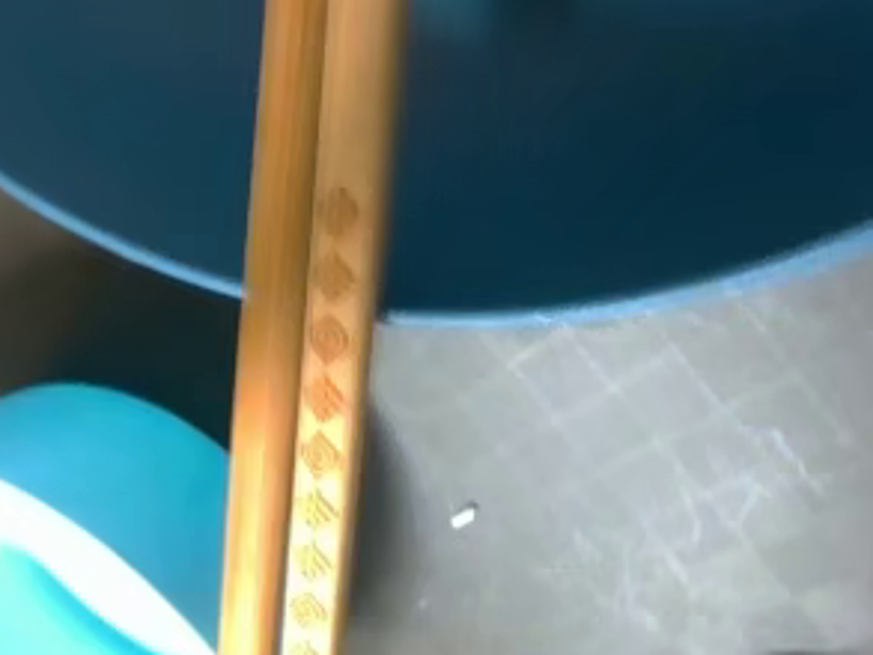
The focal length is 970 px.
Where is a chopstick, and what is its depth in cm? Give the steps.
Pixel: (305, 403)
Edges: (247, 296), (377, 307)
Size in the image = √((377 − 247)² + (307 − 296)²) = 130 px
Real size ≈ 1.5 cm
Depth = focal length × real size / size in the image = 970 × 1.5 / 130 = 11.2 cm
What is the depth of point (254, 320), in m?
0.109
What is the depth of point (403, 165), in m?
0.123
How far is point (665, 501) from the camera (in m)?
0.167
